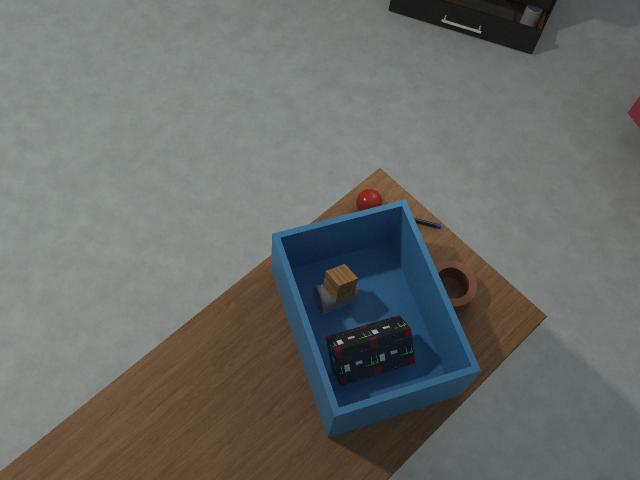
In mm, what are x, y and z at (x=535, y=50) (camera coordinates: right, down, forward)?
(876, -771, 3049)

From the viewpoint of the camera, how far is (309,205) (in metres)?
2.636

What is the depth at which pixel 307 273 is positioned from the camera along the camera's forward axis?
1.703 m

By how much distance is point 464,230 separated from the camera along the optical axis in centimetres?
263.3

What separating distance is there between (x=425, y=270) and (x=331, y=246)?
0.742 ft

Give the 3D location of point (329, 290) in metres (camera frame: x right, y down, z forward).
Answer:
(0.020, 0.108, 1.603)

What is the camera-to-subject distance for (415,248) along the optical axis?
1.595 meters

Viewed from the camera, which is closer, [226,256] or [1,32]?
[226,256]

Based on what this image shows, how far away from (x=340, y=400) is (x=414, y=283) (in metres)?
0.305

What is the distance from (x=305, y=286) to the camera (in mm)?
1688

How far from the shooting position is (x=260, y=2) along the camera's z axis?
306.7 cm

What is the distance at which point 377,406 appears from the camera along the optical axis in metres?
1.429

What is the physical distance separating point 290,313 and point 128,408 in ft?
1.261

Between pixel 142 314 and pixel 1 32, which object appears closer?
pixel 142 314

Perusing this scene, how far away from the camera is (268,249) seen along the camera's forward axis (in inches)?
100.19

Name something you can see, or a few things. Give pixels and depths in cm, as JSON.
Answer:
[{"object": "box", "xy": [370, 350], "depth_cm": 153.5}]

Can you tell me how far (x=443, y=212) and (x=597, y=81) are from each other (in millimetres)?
921

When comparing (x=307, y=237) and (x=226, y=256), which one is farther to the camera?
(x=226, y=256)
